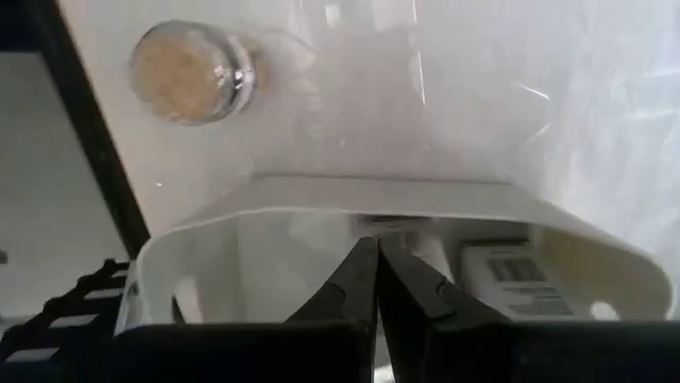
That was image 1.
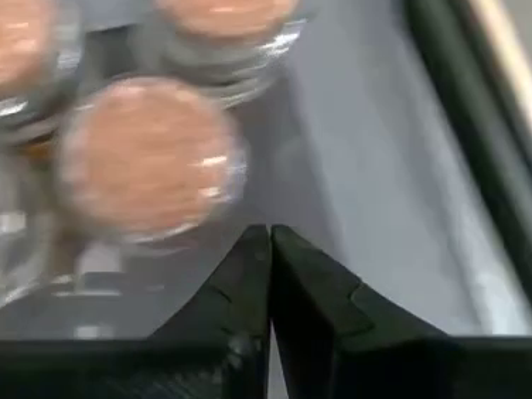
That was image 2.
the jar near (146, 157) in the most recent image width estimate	0.036 metres
